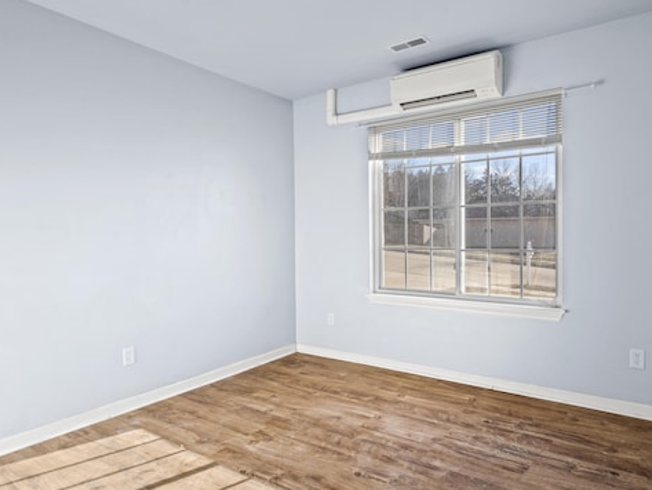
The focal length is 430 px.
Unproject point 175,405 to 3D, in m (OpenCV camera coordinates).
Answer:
(-1.09, 1.16, 3.19)

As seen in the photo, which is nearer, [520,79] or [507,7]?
[507,7]

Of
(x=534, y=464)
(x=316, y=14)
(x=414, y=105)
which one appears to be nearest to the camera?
(x=534, y=464)

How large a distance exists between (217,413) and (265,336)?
119 centimetres

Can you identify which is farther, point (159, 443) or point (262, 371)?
point (262, 371)

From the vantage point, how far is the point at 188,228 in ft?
11.5

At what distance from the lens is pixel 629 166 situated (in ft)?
8.79

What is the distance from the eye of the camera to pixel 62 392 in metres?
2.76

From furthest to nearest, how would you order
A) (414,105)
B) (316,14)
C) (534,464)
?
(414,105) → (316,14) → (534,464)

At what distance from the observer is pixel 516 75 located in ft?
10.1

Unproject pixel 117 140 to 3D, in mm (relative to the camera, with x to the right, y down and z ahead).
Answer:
(-1437, -727, 3030)

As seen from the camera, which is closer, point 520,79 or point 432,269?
point 520,79

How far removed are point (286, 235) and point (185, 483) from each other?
2.55 metres

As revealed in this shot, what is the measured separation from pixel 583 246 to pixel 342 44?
7.26 ft

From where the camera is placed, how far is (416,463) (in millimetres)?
2304

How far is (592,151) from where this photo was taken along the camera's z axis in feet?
9.22

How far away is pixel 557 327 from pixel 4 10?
3985 mm

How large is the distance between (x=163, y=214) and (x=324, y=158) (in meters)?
1.63

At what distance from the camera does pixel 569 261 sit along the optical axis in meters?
2.94

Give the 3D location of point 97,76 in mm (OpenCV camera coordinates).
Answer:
(-1515, -1119, 2904)

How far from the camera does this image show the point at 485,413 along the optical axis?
288 centimetres

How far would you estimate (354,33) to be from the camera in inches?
114

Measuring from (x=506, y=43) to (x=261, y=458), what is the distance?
126 inches
